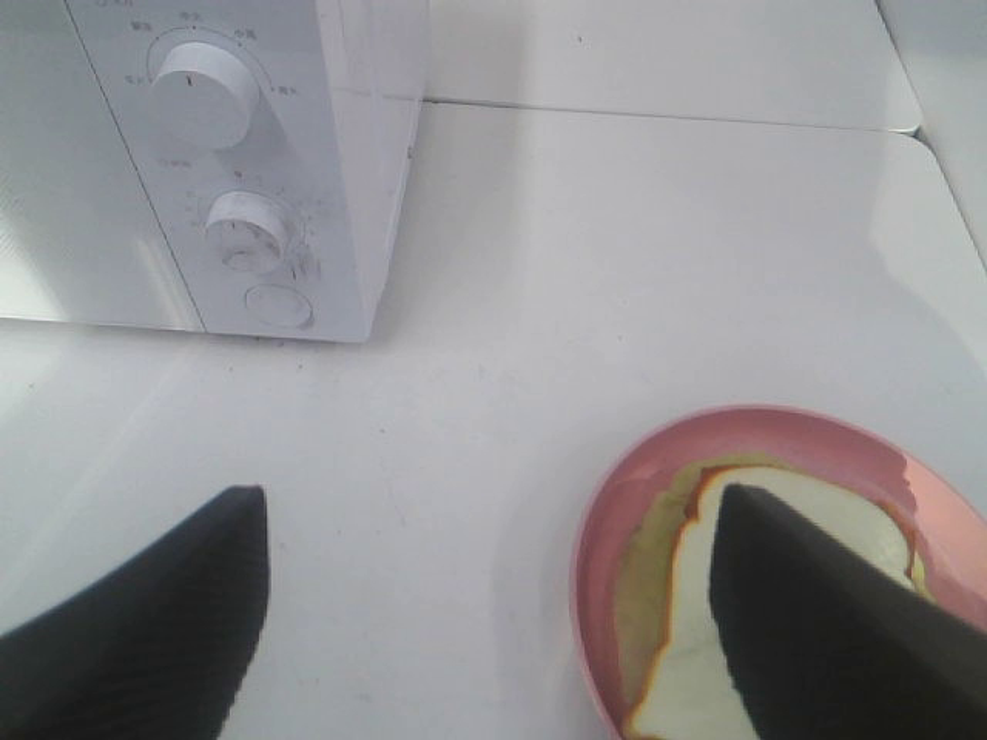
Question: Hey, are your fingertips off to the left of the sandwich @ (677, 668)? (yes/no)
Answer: yes

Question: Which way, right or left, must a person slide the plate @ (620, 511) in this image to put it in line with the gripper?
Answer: left

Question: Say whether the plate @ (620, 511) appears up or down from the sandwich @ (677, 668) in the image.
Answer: up

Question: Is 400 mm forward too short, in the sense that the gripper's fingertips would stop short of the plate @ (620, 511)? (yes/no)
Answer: no

